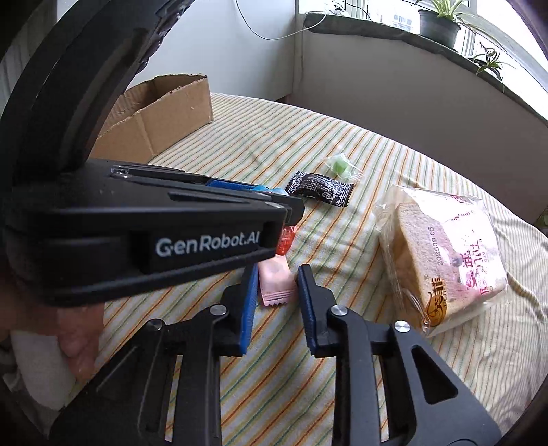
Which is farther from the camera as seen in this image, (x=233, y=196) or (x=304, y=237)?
(x=304, y=237)

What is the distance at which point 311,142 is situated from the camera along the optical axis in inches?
8.36

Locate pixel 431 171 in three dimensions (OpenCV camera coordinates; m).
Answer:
(0.178, -0.051, 0.189)

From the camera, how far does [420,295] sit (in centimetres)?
7.9

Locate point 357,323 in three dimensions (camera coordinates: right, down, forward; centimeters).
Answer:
(3.1, 4.0, 6.7)

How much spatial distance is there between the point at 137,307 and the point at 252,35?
1.949 ft

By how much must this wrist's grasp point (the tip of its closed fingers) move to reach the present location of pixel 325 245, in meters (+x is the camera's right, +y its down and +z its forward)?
(0.032, -0.017, 0.006)

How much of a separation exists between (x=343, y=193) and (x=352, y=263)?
56 mm

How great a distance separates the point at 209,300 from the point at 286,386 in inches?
2.52

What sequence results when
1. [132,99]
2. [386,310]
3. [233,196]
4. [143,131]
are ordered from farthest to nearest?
[132,99] > [143,131] > [386,310] > [233,196]

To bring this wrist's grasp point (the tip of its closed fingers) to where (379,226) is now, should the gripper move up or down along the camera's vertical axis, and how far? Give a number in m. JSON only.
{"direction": "up", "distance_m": 0.029}

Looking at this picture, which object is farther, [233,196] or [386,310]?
[386,310]

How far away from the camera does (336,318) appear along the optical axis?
7.1 cm

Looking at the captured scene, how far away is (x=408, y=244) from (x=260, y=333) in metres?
0.092

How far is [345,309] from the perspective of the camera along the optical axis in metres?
0.076

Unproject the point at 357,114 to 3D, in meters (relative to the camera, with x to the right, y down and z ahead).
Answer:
(0.267, -0.332, 0.591)

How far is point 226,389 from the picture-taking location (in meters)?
0.078

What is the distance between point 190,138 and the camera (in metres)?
0.225

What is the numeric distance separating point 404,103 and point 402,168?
46.4 cm

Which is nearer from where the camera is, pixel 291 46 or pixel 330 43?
pixel 330 43

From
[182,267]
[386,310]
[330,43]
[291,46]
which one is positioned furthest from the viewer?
[291,46]

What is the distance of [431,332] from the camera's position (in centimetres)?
7.2

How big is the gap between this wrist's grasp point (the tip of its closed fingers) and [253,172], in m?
0.094

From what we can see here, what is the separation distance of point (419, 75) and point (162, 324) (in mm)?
694

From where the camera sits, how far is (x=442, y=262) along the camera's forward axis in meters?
0.085

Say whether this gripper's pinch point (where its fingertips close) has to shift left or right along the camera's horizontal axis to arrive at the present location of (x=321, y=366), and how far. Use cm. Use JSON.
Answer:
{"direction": "right", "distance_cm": 2.3}

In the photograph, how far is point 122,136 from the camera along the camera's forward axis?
0.492 feet
